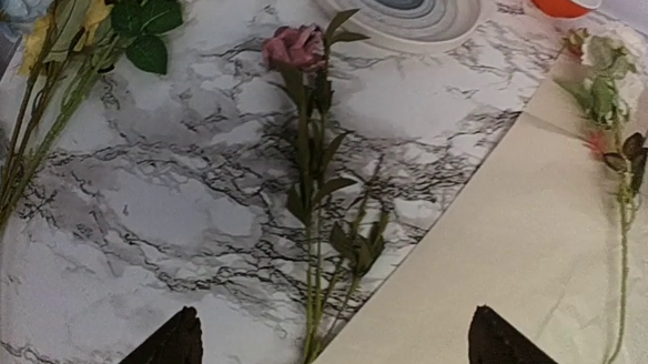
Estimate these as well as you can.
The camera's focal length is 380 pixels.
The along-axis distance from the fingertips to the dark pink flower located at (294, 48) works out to 8 in.
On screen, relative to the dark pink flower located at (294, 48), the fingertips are lower.
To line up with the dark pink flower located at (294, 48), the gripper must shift left.
